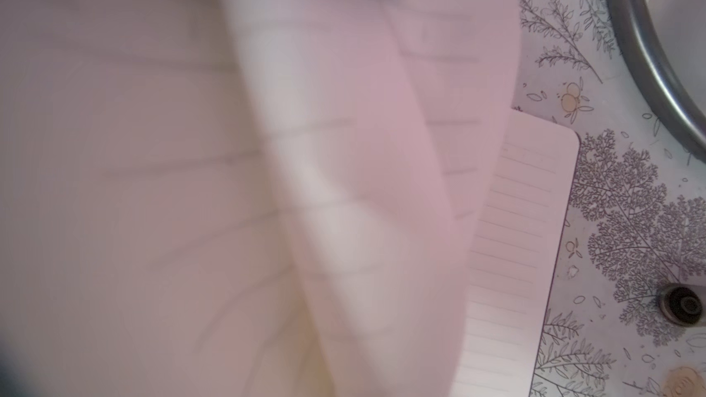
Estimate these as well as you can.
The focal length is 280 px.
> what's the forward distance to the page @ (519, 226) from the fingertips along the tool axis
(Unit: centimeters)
About 8.4cm, forward only.
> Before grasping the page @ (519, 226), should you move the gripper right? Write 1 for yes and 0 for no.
1
